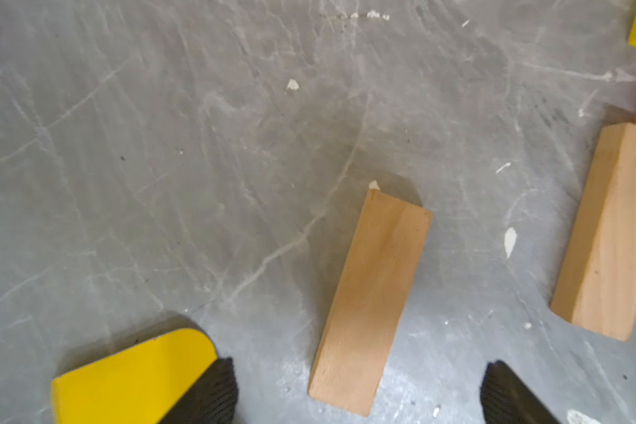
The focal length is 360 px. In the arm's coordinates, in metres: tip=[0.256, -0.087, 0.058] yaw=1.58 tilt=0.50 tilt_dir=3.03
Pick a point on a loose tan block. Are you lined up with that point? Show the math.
Loose tan block: at (369, 300)
Where the gripper would land: (346, 327)
Offset right in the picture ≈ 0.009 m
Offset up in the picture ≈ 0.009 m
Picture right, in the arm's axes = (cos(yaw), sin(yaw)) = (cos(1.58), sin(1.58)) = (-0.009, 1.000)
Picture up, in the arm's axes = (-sin(yaw), cos(yaw)) = (-1.000, -0.009)
Move = offset right × picture right + offset up × picture up = 0.009 × (-0.009, 1.000) + 0.009 × (-1.000, -0.009) = (-0.009, 0.009) m
Goal = tip + move = (0.256, -0.087) + (-0.009, 0.009) = (0.247, -0.078) m
Length of the move = √((-0.009)² + 0.009²) = 0.013 m
Lined up (within 0.02 m)? 0.013 < 0.02, so yes
